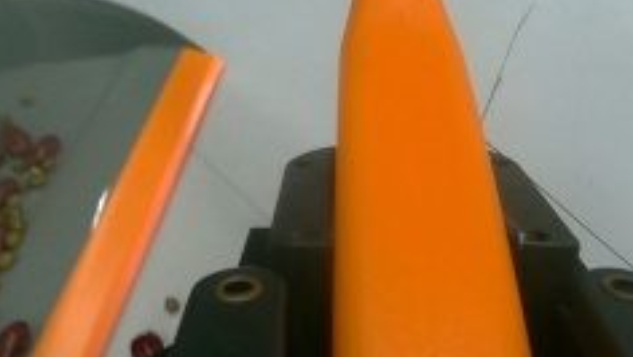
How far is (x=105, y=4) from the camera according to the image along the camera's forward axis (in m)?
0.27

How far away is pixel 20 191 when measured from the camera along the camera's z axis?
0.21 meters

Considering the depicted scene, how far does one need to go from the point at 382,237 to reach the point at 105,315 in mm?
128

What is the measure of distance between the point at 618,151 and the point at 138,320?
0.17 m

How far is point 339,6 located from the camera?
0.27 m

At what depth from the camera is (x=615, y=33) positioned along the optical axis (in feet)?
0.80

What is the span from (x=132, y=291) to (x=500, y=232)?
0.14 m

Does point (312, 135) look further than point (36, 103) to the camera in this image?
No

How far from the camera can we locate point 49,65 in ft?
0.83

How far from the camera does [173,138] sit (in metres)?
0.22

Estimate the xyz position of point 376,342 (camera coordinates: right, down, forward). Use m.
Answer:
(0.007, 0.019, 0.068)

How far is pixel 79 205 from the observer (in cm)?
20.7

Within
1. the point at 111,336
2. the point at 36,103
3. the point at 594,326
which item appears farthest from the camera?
the point at 36,103

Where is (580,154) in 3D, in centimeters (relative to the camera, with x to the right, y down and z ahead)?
(9.5, -0.9, 20.5)

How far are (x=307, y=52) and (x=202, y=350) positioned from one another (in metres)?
0.20

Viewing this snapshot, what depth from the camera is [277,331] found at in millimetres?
65

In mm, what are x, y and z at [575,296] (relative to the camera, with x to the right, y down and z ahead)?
(32, 15, 72)

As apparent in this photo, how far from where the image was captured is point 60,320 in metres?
0.18

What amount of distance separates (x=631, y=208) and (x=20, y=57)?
0.25 m

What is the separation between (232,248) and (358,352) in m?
0.13

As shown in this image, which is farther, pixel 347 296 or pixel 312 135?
pixel 312 135

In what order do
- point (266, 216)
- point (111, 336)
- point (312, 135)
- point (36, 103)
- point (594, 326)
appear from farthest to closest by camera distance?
point (36, 103)
point (312, 135)
point (266, 216)
point (111, 336)
point (594, 326)

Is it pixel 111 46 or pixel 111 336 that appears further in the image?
pixel 111 46
